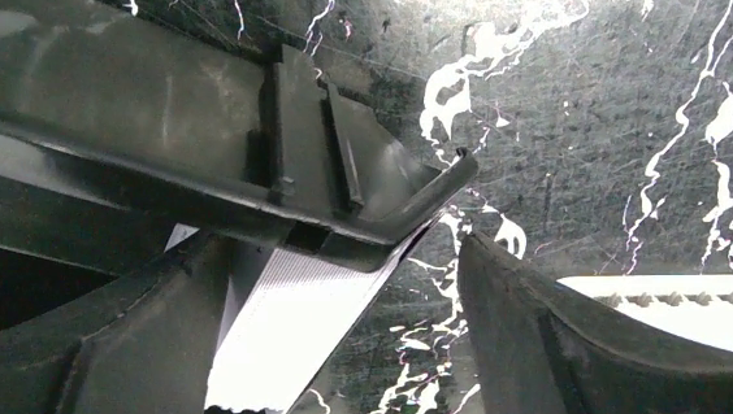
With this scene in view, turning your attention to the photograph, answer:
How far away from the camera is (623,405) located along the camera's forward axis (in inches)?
2.46

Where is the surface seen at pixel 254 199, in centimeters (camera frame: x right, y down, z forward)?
(-2.1, -0.2, 10.2)

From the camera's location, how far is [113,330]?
0.080 meters

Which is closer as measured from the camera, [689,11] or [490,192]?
[689,11]

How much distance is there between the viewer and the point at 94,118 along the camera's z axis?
9.9 centimetres

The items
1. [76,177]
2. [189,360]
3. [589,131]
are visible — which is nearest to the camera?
[76,177]

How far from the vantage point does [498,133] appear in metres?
0.192

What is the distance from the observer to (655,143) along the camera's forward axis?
0.205m

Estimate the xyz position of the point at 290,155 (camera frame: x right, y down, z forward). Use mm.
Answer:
(-16, -11, 117)

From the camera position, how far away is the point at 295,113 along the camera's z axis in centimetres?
13.2

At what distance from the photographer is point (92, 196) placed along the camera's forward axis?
9.6 cm

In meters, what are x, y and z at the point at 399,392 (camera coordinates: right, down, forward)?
(0.016, 0.092, 0.287)

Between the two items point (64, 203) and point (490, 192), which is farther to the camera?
point (490, 192)

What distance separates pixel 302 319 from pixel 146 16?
0.093m

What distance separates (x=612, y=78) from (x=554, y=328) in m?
0.129

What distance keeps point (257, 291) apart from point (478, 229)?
0.107m

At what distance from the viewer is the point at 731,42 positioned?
182 millimetres

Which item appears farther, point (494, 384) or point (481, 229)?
point (481, 229)

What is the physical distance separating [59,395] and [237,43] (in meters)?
0.117

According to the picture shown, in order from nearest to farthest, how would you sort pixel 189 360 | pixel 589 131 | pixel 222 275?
1. pixel 189 360
2. pixel 222 275
3. pixel 589 131

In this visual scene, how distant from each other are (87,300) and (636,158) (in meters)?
0.189

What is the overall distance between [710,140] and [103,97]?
205 millimetres

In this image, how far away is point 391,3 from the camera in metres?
0.157
